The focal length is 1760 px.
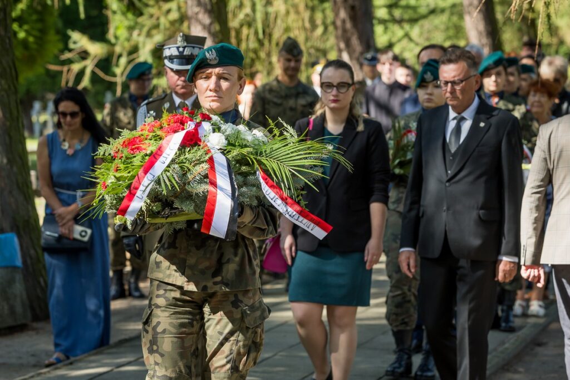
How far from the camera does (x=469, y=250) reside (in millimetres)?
10914

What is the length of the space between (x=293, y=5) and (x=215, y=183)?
24126 mm

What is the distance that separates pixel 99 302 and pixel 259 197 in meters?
6.82

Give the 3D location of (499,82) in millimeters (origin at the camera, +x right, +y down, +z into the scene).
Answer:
(2088, -1051, 17156)

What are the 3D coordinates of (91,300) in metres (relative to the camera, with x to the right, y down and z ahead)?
(-1.63, 0.93, 14.85)

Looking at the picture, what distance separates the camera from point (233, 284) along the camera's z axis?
8312mm

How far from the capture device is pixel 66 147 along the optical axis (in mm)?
14531

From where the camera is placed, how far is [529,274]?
32.9 ft

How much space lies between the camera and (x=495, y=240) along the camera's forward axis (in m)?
11.0

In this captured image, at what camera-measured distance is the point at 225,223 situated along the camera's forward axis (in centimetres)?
761

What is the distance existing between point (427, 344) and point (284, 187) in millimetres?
5018

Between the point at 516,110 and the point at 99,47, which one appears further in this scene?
the point at 99,47

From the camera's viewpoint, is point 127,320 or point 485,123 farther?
point 127,320

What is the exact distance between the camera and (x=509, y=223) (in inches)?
427

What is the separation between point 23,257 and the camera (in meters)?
17.0

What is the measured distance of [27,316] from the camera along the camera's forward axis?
16.3 m

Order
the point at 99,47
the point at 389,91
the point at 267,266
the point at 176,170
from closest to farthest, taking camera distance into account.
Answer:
1. the point at 176,170
2. the point at 267,266
3. the point at 389,91
4. the point at 99,47

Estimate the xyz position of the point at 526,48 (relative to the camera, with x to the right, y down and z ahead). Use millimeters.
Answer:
(4216, -2470, 30797)

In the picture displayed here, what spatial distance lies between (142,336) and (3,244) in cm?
778

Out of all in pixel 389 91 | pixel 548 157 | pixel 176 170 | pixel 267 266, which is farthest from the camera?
pixel 389 91

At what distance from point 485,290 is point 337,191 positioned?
1.19 m

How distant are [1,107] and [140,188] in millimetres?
9443

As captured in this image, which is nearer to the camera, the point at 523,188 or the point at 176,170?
the point at 176,170
